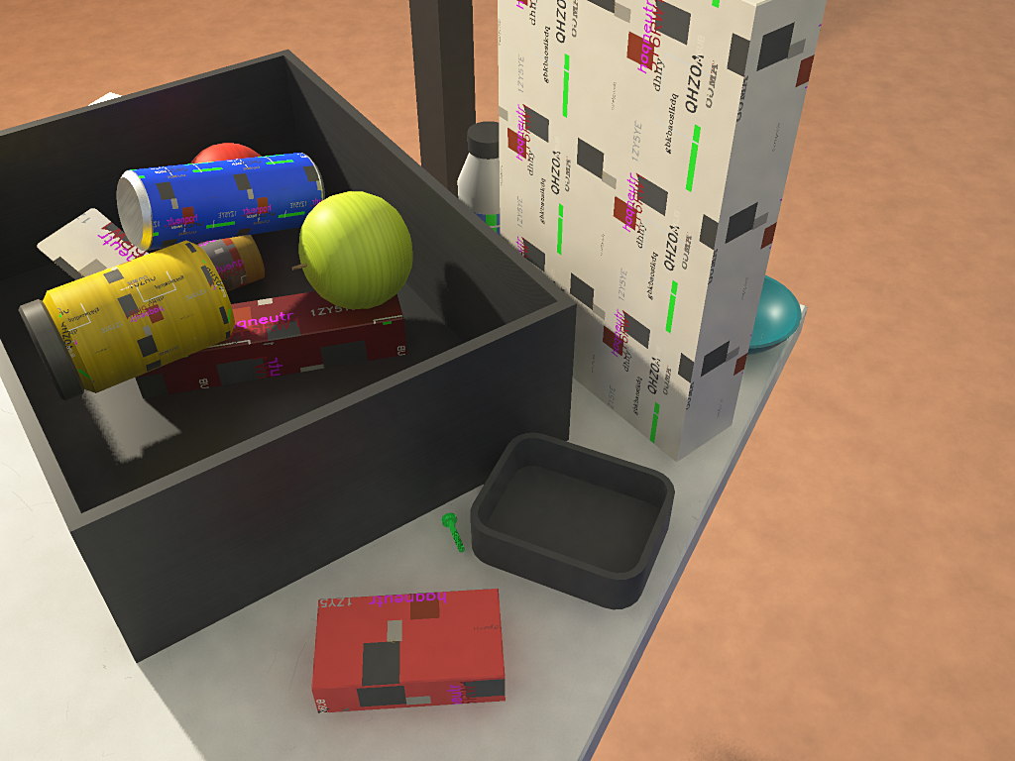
Prompt: Which is farther out, the box at (408, 651) or the bolt at (450, 523)?
Response: bolt

Prompt: When you look at this picture and think about how far things are from the camera, which would you say is nearer, the spot at (185, 514) or the jar at (129, 319)?
Response: spot at (185, 514)

Prompt: Distance of the jar at (129, 319) relative to the bolt at (450, 523) (cm)? Number only.
Response: 23.7

Prompt: distance camera the spot at (358, 290)
In cm, please. Number only.
Response: 67.0

Prompt: depth from camera for the spot at (37, 383)
In cm, please. Number only.
Response: 71.2

Prompt: Distance of the spot at (185, 514) relative to the box at (408, 651) (cm)? Number only.
Response: 13.7

